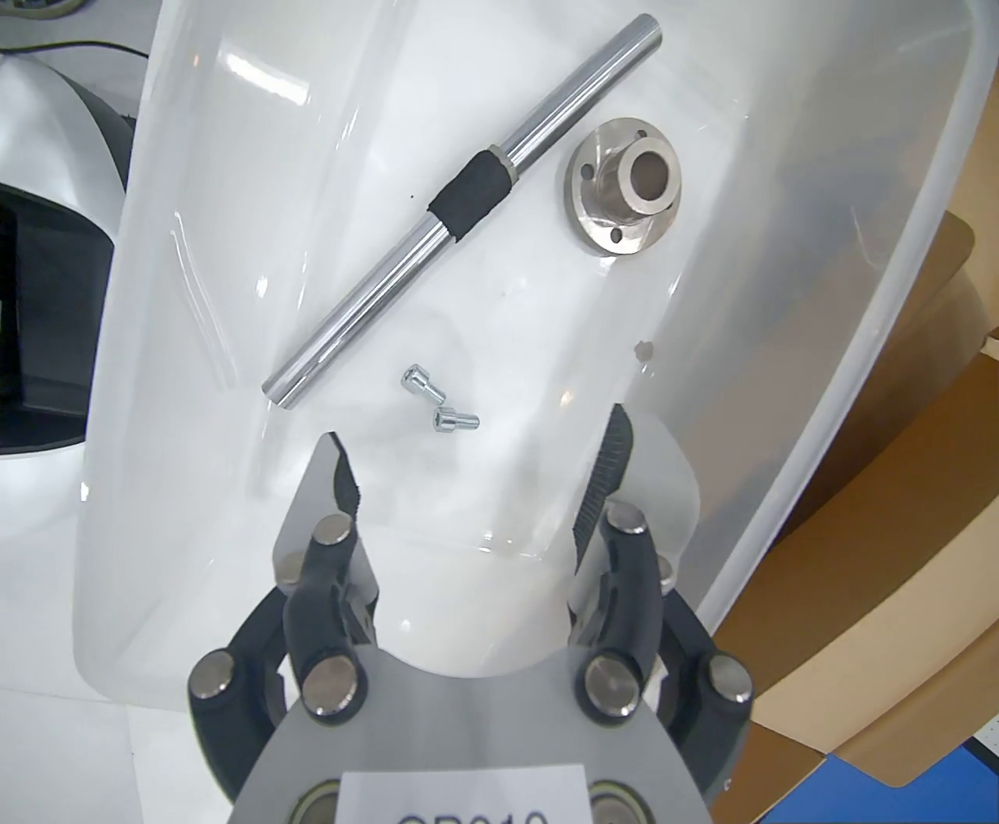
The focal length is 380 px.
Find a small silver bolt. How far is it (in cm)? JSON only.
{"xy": [414, 381], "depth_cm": 18.5}
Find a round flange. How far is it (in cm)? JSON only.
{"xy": [622, 175], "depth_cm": 15.5}
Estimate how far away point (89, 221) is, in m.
0.37
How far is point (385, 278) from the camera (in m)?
0.17
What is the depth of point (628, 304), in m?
0.20
